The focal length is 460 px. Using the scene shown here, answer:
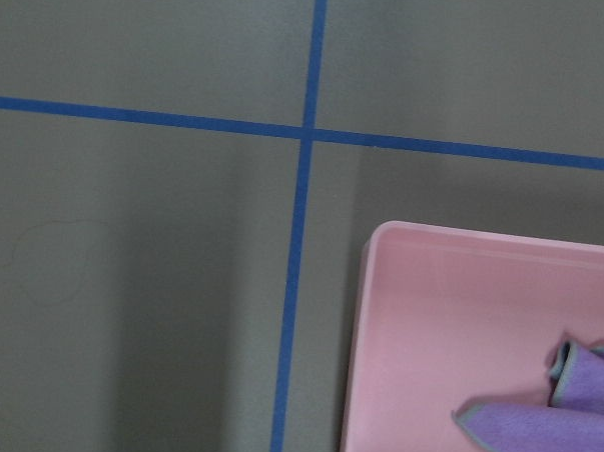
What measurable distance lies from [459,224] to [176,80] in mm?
262

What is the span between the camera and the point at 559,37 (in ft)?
1.272

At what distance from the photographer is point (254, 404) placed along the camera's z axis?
0.375 metres

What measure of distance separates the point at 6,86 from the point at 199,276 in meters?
0.227

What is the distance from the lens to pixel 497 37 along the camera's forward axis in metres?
0.387

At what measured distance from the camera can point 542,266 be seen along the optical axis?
378 millimetres

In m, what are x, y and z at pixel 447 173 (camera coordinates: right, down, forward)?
(0.120, -0.043, 0.382)

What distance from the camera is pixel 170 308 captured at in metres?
0.378

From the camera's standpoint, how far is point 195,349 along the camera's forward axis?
0.377 m

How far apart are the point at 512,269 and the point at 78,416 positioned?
372mm

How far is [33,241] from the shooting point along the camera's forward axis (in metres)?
0.379

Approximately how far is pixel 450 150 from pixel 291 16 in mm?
173

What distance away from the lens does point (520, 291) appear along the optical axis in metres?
0.377

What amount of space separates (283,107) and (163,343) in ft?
0.714

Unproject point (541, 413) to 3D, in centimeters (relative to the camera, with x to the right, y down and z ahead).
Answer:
(18.1, 14.2, 35.0)

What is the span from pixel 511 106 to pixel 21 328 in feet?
1.453

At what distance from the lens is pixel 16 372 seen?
37.6 centimetres

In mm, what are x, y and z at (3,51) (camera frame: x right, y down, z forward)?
(-250, -146, 385)
